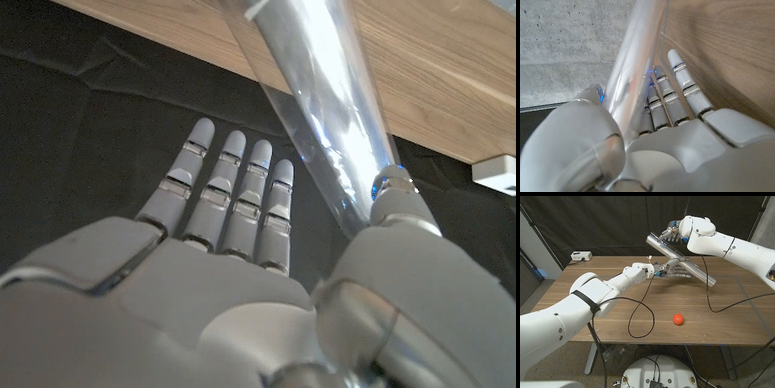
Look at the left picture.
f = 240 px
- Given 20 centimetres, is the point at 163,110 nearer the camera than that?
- No.
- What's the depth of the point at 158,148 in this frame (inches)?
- 16.7 inches.
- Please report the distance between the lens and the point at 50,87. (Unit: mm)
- It's about 400 millimetres away.
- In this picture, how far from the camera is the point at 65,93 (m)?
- Looks like 0.403 metres.
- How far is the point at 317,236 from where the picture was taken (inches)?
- Approximately 18.6 inches.
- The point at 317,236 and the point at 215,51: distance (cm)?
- Best guess: 37.4 centimetres.
